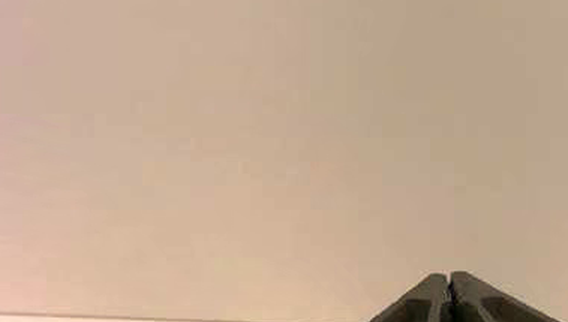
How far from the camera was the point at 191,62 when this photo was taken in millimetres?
606

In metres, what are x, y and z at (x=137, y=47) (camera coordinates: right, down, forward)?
(-0.127, -0.102, 0.613)

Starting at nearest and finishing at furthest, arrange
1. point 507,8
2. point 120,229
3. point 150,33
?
point 507,8 < point 150,33 < point 120,229

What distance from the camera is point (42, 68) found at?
0.65m

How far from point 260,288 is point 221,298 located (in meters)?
0.05

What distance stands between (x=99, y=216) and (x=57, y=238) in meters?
0.06

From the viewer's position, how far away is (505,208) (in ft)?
1.91

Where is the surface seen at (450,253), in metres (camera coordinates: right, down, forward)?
(0.166, 0.093, 0.617)

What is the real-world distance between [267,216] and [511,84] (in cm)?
27.2

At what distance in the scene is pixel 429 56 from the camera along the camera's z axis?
1.786 feet

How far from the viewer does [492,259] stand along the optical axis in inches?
23.95

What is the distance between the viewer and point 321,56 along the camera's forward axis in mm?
570

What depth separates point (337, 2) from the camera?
1.796ft

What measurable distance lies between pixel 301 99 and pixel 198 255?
21.3cm

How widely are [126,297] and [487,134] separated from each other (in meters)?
0.43

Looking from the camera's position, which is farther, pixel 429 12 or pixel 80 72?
pixel 80 72

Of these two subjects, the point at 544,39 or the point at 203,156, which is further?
the point at 203,156

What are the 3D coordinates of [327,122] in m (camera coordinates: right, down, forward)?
(0.042, -0.036, 0.594)

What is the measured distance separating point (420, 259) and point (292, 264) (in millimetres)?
133

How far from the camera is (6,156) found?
70.1cm

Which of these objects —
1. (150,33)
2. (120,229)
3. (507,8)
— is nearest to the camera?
(507,8)

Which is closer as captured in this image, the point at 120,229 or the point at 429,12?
the point at 429,12

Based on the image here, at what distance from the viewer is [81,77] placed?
641 mm
